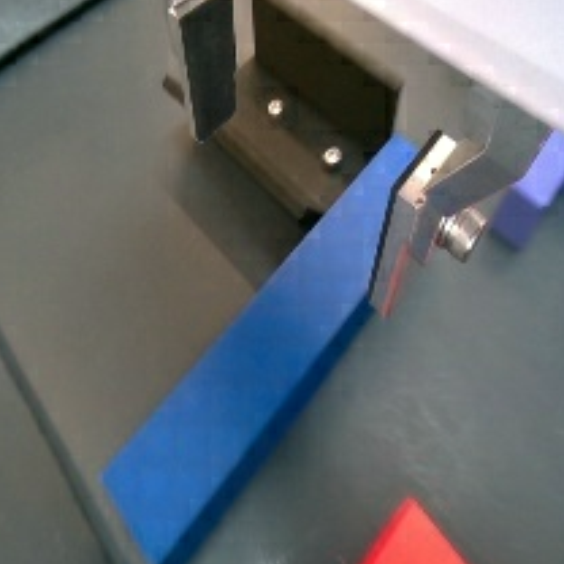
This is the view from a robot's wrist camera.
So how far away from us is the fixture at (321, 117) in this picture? 28.6 centimetres
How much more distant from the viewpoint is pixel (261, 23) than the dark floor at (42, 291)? 4.5 centimetres
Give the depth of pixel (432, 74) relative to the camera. 31.3 centimetres
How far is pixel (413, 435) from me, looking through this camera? 20.8 centimetres
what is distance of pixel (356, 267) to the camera 20.4 centimetres
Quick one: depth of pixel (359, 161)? 27.0 centimetres
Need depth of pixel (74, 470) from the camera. 20.2 centimetres
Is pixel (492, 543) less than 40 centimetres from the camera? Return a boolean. true
